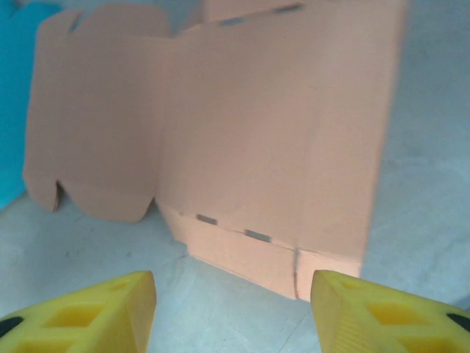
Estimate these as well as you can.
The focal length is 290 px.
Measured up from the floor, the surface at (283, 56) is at 0.133m.
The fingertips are 0.192m off the floor.
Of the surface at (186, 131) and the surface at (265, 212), the surface at (265, 212) is higher.
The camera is 0.290m above the floor.
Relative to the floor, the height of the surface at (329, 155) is 0.133m.
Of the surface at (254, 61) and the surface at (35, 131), the surface at (35, 131) is lower.
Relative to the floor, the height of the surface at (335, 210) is 0.128m.
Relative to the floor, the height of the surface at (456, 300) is 0.000m.
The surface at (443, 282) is 0.000m above the floor.
